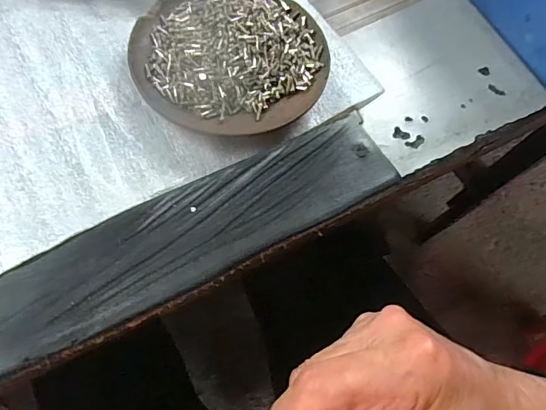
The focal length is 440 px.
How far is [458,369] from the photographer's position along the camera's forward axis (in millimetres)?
171

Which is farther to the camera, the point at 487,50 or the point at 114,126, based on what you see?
the point at 487,50

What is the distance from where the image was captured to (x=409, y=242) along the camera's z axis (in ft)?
3.079

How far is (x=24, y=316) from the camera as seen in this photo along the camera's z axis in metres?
0.186

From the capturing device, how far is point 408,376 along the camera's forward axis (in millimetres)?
167

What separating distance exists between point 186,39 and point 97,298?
0.150 metres

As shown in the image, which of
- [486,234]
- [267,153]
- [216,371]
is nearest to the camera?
[267,153]

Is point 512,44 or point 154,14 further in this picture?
point 512,44

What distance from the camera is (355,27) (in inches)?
11.96

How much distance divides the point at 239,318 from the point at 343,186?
642 millimetres

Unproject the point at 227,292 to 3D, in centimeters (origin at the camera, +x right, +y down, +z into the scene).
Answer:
(-9.0, 16.8, 83.3)

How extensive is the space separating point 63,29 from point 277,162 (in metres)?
0.158

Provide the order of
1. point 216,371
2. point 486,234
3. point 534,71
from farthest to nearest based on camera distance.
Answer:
point 486,234
point 216,371
point 534,71

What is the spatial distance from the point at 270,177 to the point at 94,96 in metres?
0.115

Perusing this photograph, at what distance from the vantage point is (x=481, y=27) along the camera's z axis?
0.318m

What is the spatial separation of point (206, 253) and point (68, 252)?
0.066m

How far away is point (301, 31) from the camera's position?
0.879ft

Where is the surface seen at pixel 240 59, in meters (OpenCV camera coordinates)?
(-0.019, -0.081, 0.242)

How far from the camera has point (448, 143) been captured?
0.899 feet

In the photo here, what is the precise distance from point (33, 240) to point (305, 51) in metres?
0.184

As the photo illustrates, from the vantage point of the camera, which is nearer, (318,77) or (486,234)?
(318,77)

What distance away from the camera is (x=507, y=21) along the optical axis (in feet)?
1.002

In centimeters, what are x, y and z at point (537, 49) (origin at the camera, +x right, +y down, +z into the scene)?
(16.4, -9.8, 29.3)
